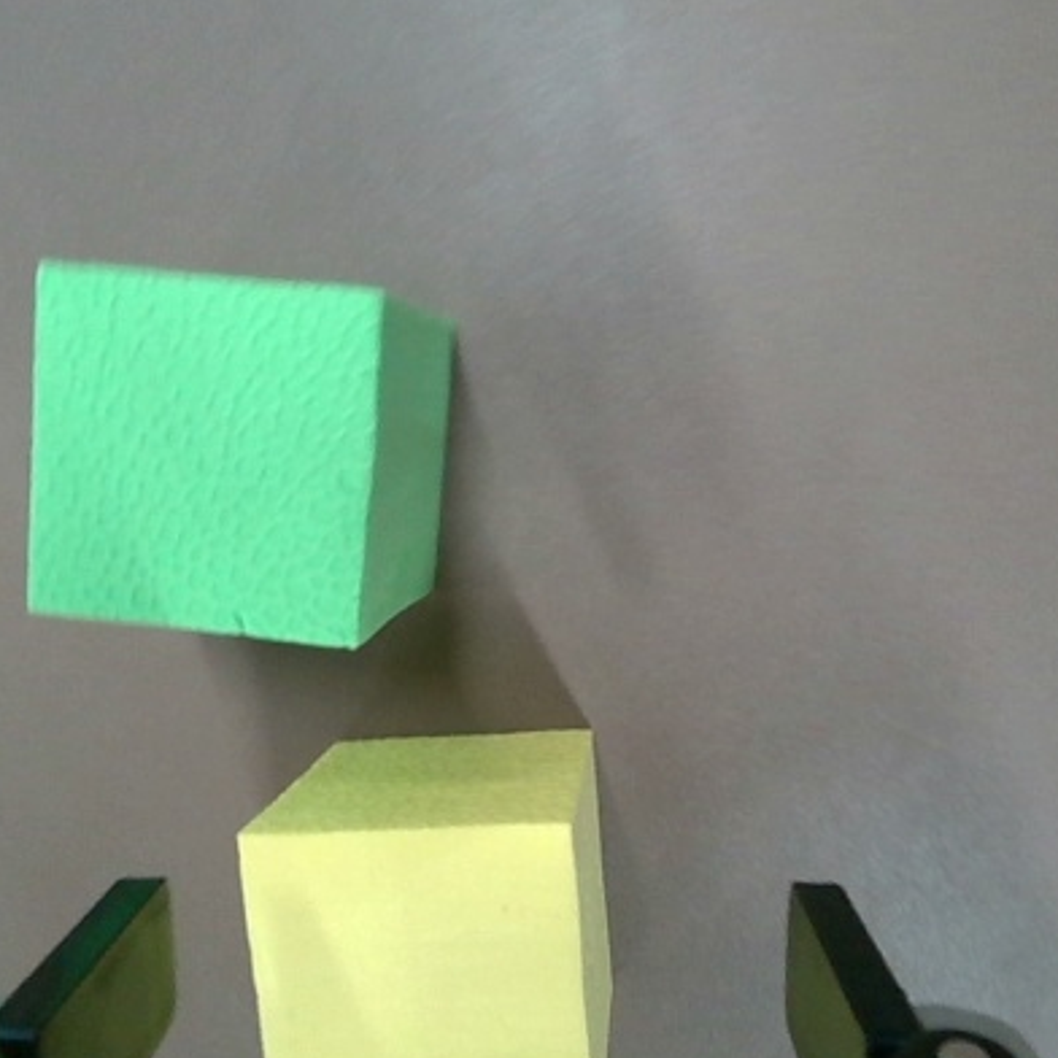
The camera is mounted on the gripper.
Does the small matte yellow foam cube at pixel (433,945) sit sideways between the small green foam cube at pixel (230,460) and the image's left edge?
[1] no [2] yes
[1]
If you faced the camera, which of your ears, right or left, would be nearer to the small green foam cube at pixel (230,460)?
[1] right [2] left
[1]
